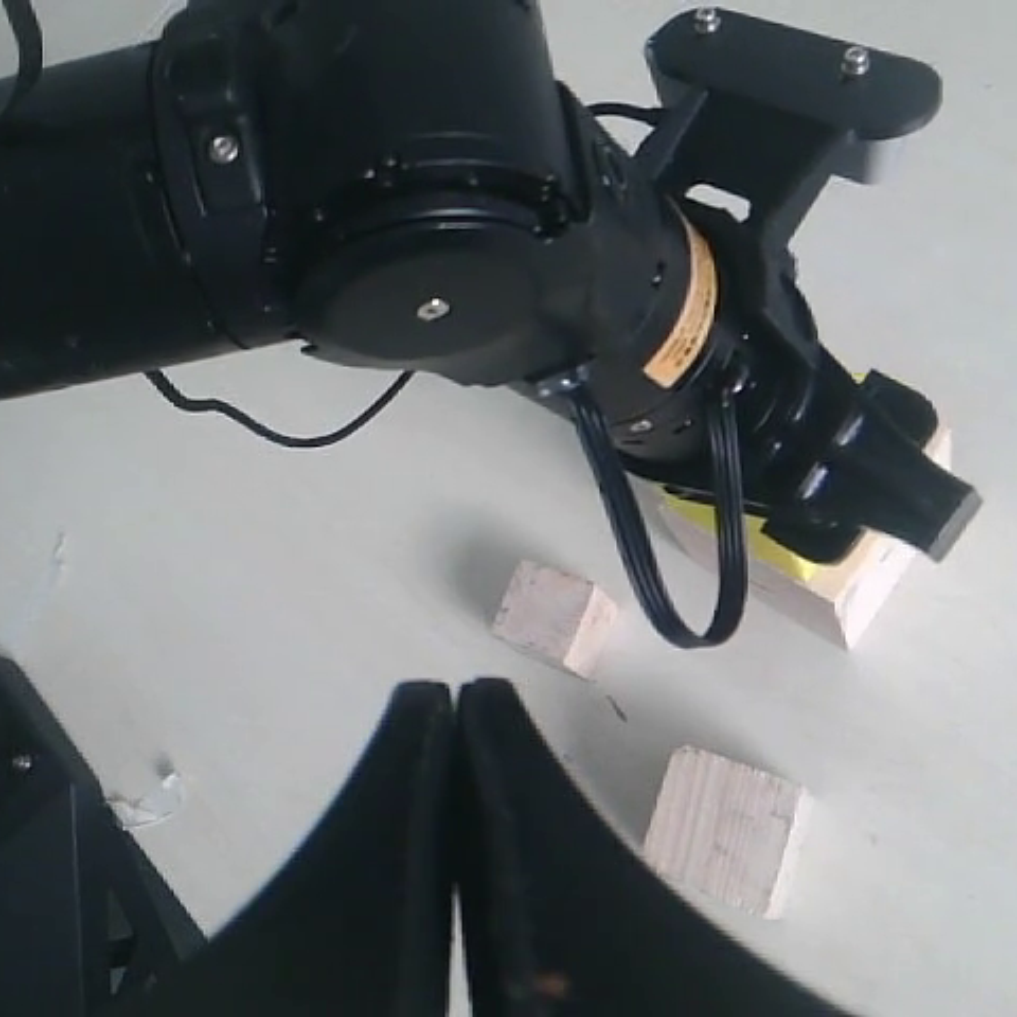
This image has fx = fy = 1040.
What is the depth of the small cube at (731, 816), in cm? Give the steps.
True span ~ 4.9 cm
Opposite edges: (707, 892), (748, 767)
Apparent span = sqrt((748 - 707)**2 + (892 - 767)**2) = 132 px
Depth = focal length * true span / apparent span = 1040 * 4.9 / 132 = 38.6 cm
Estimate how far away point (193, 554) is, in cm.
62.9
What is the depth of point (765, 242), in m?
0.271
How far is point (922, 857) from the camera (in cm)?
41.4
